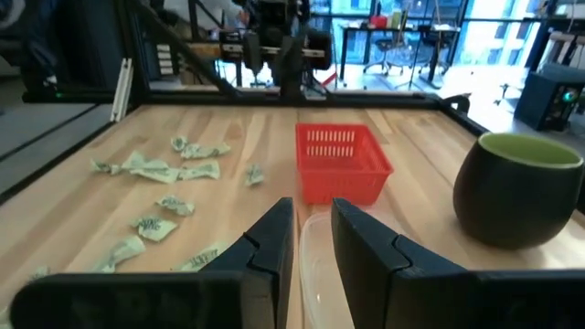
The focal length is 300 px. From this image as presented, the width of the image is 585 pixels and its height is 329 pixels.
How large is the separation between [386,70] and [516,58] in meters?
1.673

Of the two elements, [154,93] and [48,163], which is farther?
[154,93]

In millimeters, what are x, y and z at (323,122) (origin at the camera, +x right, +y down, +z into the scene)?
(69, -89, 641)

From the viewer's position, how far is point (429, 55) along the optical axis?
3.805 metres

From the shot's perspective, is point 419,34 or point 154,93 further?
point 419,34

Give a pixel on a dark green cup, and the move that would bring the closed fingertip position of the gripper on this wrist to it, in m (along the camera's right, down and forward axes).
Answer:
(520, 186), offset (0.198, 0.003, 0.159)

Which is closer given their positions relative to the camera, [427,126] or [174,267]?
[174,267]

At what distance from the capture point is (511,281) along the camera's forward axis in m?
0.036

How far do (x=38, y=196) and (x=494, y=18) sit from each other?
15.524ft

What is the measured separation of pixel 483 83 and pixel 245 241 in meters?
4.456

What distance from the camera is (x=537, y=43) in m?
3.418

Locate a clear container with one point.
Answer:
(315, 275)

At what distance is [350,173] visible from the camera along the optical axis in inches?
13.55

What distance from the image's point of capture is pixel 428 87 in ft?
11.357

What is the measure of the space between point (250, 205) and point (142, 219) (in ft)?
0.410

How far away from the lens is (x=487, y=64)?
12.722 ft

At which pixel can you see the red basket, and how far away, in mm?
(343,163), 471 mm

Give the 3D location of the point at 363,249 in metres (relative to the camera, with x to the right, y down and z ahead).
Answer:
(0.018, 0.021, 0.074)

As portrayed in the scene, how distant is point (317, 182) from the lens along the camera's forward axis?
0.354m

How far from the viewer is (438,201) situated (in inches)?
15.38
